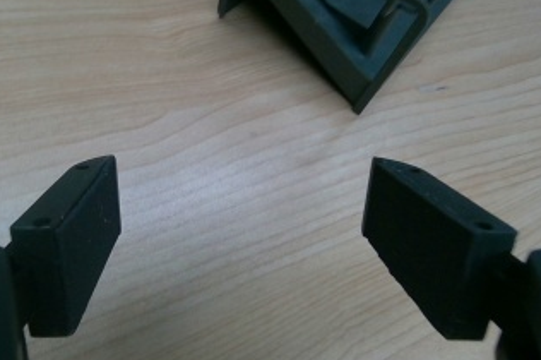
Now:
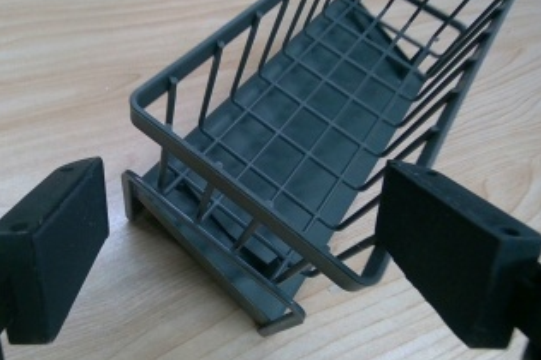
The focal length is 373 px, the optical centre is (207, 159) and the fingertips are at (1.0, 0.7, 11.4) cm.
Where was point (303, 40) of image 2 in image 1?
out of view
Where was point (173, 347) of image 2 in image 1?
[272, 111]
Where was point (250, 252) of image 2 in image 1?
[351, 20]
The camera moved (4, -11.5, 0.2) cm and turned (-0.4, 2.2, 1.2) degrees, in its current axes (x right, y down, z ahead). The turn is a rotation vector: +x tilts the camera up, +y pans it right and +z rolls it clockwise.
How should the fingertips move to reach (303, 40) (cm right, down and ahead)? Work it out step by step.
Same point in image 1: out of view, so can't triangulate
Depth ≈ 28.1 cm
Right of the camera = (x - centre x) * depth / focal length = (303 - 207) * 28.1 / 373 = 7.2 cm
Down from the camera = (y - centre y) * depth / focal length = (40 - 159) * 28.1 / 373 = -9.0 cm
Offset = (right, down, depth) - fingertips = (7.2, -9.0, 28.1) - (1.0, 0.7, 11.4) = (6.2, -9.7, 16.7) cm
Between the fingers? no
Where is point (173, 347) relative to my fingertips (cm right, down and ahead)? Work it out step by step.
Same point in image 1: (272, 111)
Lens distortion: small
Corrected for the turn = (272, 111) rotated by (0.4, -2.2, -1.2) degrees = (256, 107)
Disparity in y = 107 - 347 = -240 px
Pixels from centre = 107 - 159 = -52 px
Depth = (focal length * move down - pixels from centre * move ahead) / disparity = (373 * (-11.5) - (-52) * 0.2) / (-240) = (-4289.5 - (-10.4)) / (-240) = -4279.1 / (-240) = 17.8 cm
Right of the camera = (x - centre x) * depth / focal length = (173 - 207) * 17.8 / 373 = -1.6 cm
Down from the camera = (y - centre y) * depth / focal length = (347 - 159) * 17.8 / 373 = 9.0 cm
Offset = (right, down, depth) - fingertips = (-1.6, 9.0, 17.8) - (1.0, 0.7, 11.4) = (-2.6, 8.3, 6.4) cm
Between the fingers? no
